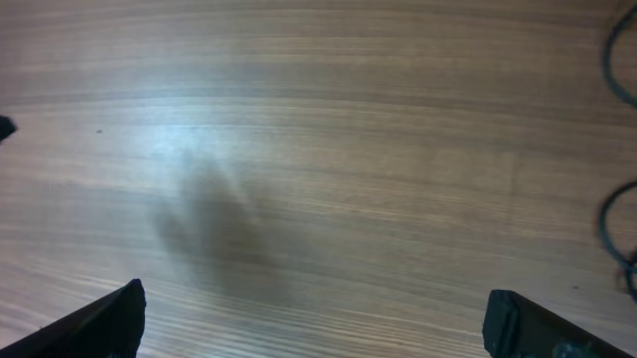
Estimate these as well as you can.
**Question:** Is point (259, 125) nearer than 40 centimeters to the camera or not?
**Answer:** no

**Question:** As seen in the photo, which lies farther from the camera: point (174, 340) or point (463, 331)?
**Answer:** point (174, 340)

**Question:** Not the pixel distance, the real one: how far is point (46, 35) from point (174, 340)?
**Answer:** 55.2 centimeters

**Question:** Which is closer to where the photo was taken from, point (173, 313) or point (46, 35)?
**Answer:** point (173, 313)

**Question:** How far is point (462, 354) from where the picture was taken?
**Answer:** 42.5 centimeters

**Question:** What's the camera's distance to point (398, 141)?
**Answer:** 46.9 centimeters

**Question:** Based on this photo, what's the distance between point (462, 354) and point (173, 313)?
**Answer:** 37.9 centimeters

